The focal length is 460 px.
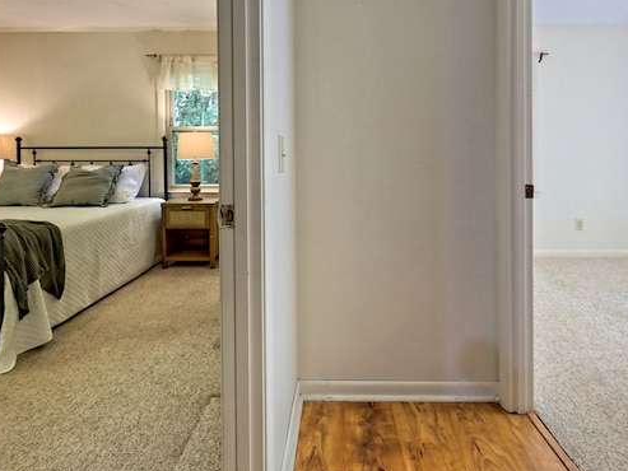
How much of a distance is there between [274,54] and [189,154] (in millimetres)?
3295

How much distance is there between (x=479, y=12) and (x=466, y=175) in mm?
638

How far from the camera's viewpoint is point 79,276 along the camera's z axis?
2.97 meters

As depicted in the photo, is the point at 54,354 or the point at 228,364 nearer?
the point at 228,364

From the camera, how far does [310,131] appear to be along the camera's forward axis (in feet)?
5.99

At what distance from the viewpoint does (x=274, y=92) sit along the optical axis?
46.7 inches

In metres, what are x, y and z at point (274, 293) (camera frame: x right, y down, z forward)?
(-0.10, 0.15, 1.18)

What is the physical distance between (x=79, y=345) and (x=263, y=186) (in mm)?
2039

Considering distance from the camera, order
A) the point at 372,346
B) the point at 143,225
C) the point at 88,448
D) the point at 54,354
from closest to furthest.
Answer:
the point at 88,448 → the point at 372,346 → the point at 54,354 → the point at 143,225

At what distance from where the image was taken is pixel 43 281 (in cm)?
252

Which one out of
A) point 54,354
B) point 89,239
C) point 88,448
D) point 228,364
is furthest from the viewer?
point 89,239

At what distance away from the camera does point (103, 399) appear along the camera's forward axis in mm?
1920

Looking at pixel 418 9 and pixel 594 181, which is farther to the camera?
pixel 594 181

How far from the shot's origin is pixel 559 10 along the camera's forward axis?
14.0 ft

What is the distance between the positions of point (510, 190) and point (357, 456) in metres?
1.09

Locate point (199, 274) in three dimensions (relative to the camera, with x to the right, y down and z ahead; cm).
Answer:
(-105, 36, 419)

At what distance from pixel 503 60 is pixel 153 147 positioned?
12.8 ft

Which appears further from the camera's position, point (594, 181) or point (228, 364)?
point (594, 181)

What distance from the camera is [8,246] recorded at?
7.49ft

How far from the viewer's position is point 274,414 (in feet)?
3.87

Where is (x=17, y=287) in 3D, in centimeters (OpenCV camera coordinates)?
(-146, 25, 225)

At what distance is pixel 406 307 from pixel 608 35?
14.6ft

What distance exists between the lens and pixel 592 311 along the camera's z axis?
3047mm
